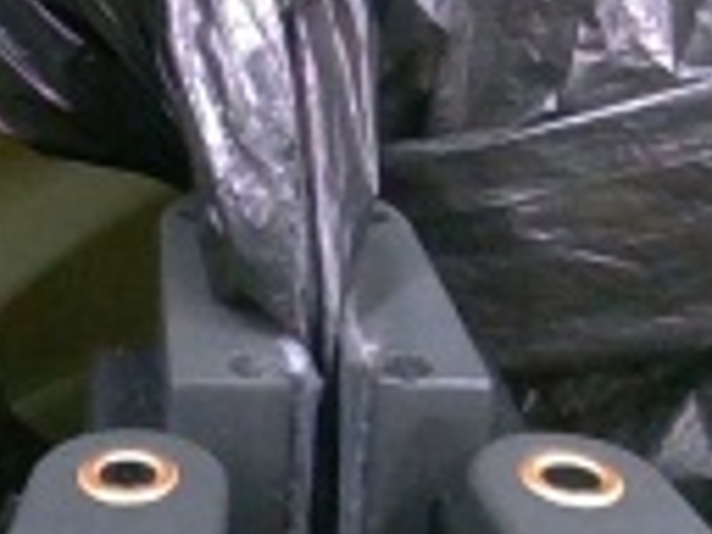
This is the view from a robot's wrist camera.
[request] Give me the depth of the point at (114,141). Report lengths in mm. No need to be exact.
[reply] approx. 119 millimetres
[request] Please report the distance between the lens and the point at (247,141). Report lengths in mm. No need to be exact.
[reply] approx. 89 millimetres
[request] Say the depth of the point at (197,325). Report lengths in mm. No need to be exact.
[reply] approx. 87 millimetres
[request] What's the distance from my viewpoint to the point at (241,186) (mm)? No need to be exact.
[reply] approx. 89 millimetres
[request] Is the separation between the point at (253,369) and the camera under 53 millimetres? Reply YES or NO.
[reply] NO
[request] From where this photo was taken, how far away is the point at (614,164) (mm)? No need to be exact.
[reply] approx. 107 millimetres
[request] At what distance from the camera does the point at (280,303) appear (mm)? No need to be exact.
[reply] approx. 88 millimetres
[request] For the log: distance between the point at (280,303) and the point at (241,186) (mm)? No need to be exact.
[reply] approx. 9 millimetres
